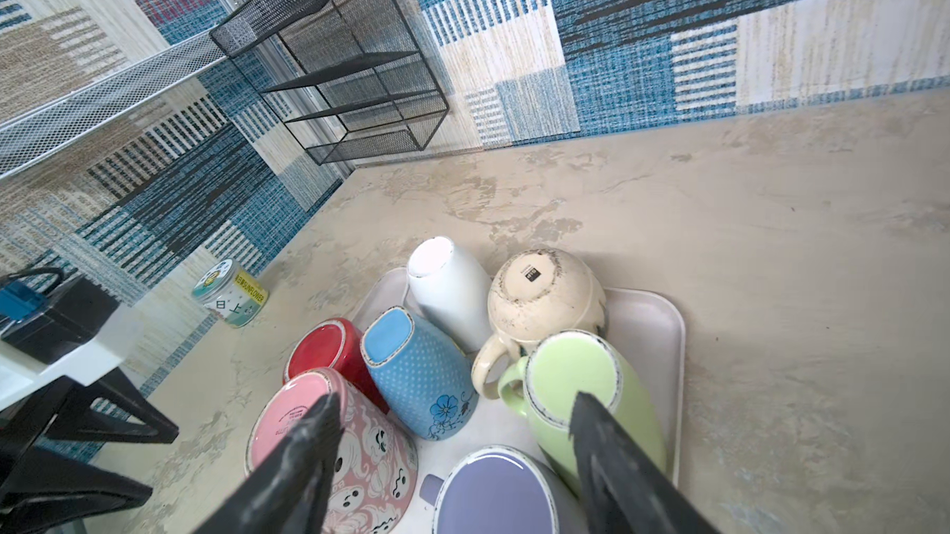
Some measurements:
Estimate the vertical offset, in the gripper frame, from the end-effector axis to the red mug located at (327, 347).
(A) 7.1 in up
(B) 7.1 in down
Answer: (B)
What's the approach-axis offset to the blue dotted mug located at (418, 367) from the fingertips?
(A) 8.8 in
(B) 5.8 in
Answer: (B)
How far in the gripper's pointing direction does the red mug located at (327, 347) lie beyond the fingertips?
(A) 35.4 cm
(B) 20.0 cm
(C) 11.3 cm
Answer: (B)
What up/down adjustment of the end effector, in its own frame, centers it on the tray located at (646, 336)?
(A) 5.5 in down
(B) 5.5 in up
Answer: (A)
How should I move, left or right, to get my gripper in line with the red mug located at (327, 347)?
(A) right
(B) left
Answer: (B)
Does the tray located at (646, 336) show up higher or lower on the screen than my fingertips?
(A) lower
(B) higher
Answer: (B)
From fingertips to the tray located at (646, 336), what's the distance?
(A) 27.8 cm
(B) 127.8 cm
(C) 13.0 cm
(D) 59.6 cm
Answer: (A)
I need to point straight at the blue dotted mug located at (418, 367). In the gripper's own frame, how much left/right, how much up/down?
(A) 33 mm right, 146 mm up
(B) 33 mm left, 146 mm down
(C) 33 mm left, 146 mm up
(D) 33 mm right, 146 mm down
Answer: (B)
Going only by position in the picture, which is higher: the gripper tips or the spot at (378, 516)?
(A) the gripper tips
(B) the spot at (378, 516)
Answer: (A)
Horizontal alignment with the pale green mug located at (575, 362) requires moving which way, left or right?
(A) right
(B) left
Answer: (A)
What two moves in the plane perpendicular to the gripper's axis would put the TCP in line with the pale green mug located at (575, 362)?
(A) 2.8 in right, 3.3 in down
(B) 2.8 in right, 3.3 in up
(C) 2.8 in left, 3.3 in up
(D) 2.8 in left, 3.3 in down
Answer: (A)
